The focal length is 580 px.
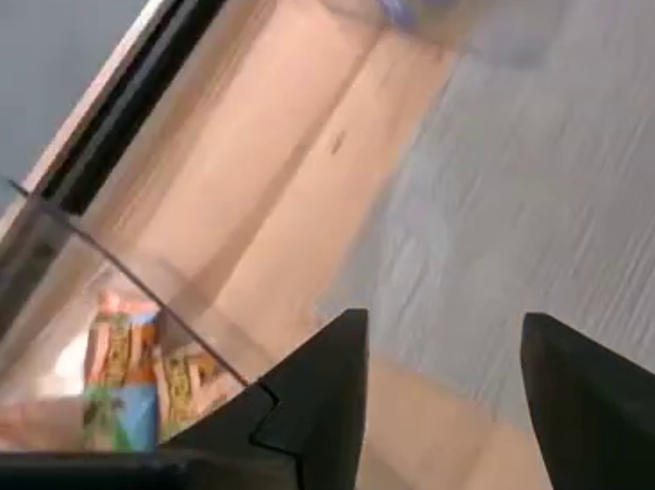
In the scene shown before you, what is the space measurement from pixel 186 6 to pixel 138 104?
64mm

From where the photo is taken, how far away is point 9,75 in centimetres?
137.7

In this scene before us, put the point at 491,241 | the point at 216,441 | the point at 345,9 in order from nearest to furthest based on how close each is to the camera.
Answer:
the point at 216,441, the point at 491,241, the point at 345,9

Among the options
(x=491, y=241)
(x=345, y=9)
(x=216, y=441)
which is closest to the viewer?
(x=216, y=441)

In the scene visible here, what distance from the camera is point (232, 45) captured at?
1.145 ft

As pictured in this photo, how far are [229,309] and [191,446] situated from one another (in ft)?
0.84

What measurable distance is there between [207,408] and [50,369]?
0.311 ft

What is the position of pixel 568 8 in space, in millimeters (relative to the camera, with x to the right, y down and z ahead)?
(135, -133, 307)

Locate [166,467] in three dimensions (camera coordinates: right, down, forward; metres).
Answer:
(-0.010, 0.014, 0.037)

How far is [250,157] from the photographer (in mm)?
331

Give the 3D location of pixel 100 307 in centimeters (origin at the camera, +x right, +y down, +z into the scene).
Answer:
(-11.9, 3.3, 32.4)

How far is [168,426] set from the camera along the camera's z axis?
29.4 centimetres

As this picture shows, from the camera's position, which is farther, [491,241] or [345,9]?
[345,9]

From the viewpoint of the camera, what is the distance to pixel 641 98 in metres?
0.29

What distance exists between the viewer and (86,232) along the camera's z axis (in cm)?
34.3

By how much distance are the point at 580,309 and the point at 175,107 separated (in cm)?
25.1

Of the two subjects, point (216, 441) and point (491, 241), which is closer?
point (216, 441)

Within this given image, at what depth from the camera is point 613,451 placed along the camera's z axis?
0.224ft

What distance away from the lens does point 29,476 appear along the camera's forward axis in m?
0.04

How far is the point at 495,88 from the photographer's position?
30.6cm

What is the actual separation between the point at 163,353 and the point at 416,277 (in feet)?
0.44

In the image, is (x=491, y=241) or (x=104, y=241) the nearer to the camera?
(x=491, y=241)

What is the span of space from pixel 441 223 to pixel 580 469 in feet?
0.74
